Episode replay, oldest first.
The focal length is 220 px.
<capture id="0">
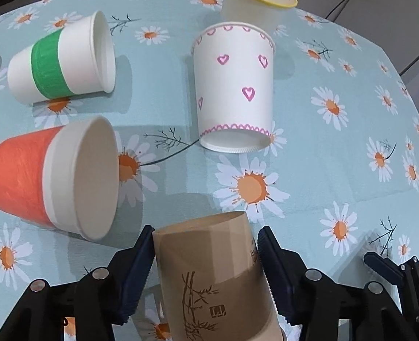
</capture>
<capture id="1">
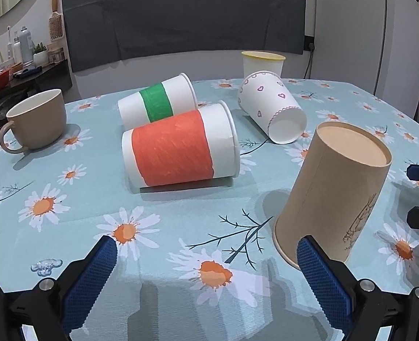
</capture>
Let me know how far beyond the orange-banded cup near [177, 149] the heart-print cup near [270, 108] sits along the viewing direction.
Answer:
7.7 centimeters.
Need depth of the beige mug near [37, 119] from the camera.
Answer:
23.4 centimeters.
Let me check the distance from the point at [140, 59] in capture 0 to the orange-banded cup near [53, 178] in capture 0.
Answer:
16.5 centimeters.
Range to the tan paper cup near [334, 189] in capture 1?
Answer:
10.4 centimeters.
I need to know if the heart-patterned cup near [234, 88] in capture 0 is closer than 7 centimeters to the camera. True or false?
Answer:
False.
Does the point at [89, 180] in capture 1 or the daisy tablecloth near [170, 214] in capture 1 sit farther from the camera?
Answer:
The point at [89, 180] in capture 1.
